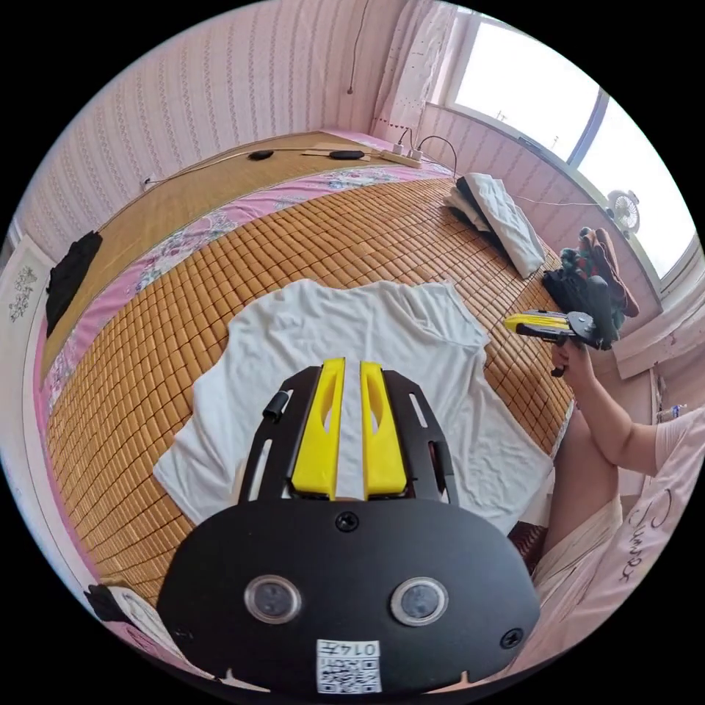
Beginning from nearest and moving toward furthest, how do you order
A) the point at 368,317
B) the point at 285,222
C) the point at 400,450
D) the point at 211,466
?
the point at 400,450 → the point at 211,466 → the point at 368,317 → the point at 285,222

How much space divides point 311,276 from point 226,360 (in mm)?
208

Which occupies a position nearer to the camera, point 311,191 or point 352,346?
point 352,346

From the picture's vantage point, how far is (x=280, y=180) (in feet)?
1.70

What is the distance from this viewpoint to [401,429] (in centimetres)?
7.8

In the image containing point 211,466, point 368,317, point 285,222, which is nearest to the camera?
point 211,466

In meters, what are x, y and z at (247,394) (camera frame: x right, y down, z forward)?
(-0.153, 0.051, 0.267)

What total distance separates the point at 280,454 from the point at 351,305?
301 millimetres

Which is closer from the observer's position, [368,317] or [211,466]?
[211,466]

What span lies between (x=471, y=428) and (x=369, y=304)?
0.26 metres

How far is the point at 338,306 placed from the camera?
0.34m

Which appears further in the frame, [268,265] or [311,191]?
[311,191]

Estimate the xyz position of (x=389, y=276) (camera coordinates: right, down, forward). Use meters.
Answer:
(0.065, -0.159, 0.379)

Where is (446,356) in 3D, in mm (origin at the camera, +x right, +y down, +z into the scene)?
(148, -3, 317)

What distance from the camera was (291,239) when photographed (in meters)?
0.39

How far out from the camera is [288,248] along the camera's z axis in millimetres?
381

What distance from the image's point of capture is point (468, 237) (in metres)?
0.48

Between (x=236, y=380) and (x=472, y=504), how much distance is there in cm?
39.9

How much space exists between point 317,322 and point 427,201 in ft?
1.91

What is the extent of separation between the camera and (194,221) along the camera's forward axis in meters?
0.42

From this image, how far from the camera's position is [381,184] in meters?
0.55

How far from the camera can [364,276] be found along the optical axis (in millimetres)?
371

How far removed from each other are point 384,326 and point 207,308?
0.32 metres
